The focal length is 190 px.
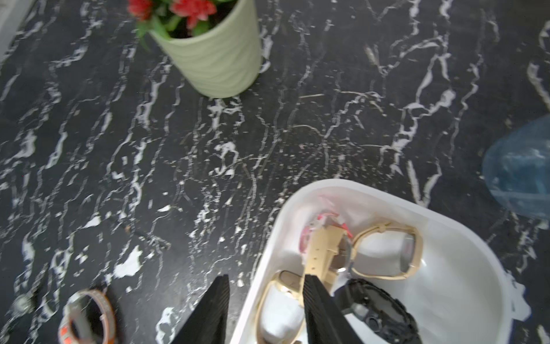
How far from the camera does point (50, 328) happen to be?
0.222 meters

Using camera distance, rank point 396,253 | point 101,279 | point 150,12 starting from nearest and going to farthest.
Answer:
point 150,12, point 396,253, point 101,279

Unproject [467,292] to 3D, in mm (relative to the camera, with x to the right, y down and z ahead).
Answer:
(148, 87, 155)

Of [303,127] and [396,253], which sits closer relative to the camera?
[396,253]

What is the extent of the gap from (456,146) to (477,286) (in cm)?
13.6

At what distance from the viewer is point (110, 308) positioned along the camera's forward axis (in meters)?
0.218

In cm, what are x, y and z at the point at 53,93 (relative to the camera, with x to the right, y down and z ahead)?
(-33.2, -11.0, 27.9)

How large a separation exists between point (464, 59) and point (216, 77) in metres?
0.286

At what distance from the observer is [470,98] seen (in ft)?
0.749

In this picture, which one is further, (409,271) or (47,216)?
(47,216)

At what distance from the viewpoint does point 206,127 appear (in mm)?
249

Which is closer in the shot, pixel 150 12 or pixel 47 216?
pixel 150 12

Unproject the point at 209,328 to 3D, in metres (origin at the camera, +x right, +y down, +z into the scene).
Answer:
(-0.025, 0.056, 0.073)

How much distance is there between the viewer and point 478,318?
144 mm

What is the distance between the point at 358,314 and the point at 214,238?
0.612ft

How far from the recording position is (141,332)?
213mm

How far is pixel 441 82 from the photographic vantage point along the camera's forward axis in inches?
9.23

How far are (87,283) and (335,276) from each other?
0.290 meters

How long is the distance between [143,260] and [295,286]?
0.598 feet

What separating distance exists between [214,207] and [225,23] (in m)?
0.173

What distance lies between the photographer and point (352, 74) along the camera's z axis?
0.245 meters

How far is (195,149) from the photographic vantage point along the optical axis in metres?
0.245

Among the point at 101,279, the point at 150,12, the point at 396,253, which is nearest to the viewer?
the point at 150,12
